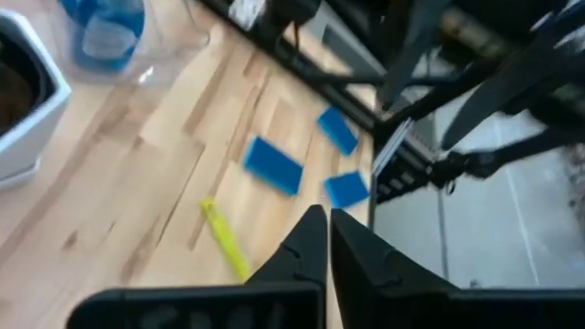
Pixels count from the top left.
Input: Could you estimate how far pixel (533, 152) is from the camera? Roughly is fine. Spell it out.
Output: Seven hundred eighty-four millimetres
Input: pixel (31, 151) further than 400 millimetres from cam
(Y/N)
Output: N
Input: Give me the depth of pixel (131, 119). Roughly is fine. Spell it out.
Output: Four hundred forty-two millimetres
